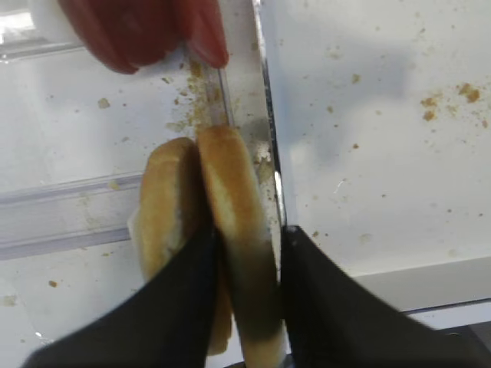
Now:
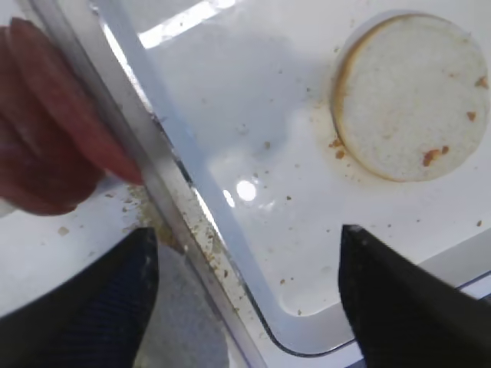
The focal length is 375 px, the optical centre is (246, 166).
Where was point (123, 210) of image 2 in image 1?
[175, 102]
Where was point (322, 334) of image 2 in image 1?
hidden
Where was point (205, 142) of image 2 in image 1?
[290, 52]
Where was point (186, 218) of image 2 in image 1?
[238, 132]
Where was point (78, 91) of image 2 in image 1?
out of view
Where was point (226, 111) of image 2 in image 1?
[326, 24]
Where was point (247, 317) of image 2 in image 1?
hidden
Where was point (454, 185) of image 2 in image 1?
out of view
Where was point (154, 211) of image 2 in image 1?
[207, 114]
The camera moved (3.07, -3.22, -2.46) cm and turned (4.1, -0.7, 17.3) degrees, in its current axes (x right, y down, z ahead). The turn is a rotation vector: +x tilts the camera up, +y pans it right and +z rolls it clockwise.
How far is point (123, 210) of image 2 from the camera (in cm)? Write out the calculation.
Same point in image 1: (175, 102)
Lens distortion: small
Without the rotation = (175, 102) rotated by (-4.1, 0.7, -17.3) degrees = (169, 152)
Shift in y = 152 - 210 = -58 px
Pixels from centre = 152 - 166 = -14 px
Depth = (focal length * move down - pixels from centre * move ahead) / shift = (375 * (-3.22) - (-14) * (-2.46)) / (-58) = (-1207.5 - 34.44) / (-58) = -1241.94 / (-58) = 21.4 cm
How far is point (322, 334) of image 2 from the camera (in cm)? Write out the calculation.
Same point in image 1: hidden, so can't triangulate
Depth: about 23.3 cm
